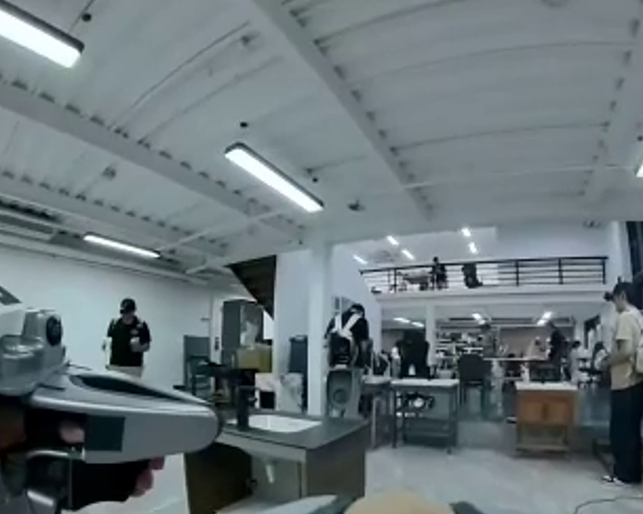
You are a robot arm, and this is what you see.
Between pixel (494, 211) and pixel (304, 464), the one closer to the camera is pixel (304, 464).
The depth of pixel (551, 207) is 3.21 m.
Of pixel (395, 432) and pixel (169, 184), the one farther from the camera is pixel (169, 184).
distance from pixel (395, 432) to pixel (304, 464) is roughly 2.88 m
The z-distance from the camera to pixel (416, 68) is 2.09 m.
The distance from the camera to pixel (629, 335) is 1.64 m.
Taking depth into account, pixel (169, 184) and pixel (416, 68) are 3.04 m apart.
